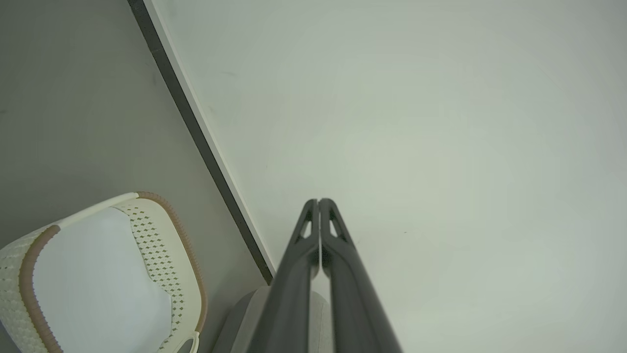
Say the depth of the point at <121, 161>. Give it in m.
0.506 metres
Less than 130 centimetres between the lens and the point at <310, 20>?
yes
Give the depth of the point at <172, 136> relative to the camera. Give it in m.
0.658 metres
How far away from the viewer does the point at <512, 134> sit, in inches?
24.6 inches
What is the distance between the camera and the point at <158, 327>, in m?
0.450 metres
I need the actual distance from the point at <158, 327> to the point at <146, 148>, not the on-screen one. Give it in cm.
40.1 centimetres
